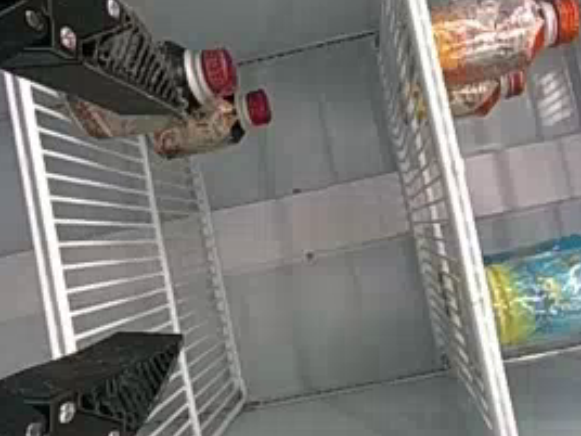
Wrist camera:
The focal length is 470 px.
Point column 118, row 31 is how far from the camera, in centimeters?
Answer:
roughly 15.3 cm
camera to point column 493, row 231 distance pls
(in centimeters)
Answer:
roughly 62.8 cm
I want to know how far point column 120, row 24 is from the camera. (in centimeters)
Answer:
roughly 15.4 cm
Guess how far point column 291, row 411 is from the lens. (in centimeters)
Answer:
roughly 59.5 cm
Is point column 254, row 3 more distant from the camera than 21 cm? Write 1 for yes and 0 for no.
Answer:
1
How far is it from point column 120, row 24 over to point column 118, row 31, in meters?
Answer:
roughly 0.002 m
